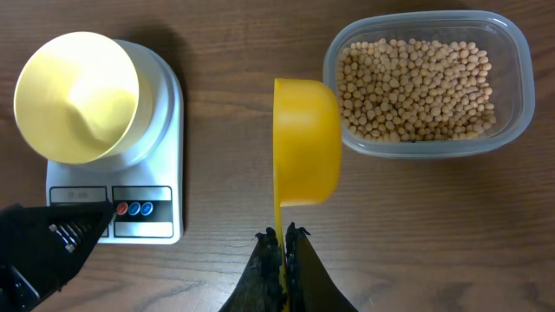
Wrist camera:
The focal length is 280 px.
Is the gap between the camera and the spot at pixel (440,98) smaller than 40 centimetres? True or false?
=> true
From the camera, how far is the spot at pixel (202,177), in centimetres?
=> about 31.3 centimetres
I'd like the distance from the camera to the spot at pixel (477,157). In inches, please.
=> about 11.3 inches
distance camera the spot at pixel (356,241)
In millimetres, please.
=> about 291 millimetres
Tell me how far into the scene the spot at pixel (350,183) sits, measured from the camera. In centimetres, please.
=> about 29.7 centimetres
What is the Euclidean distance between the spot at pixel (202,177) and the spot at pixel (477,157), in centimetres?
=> about 29.1 centimetres
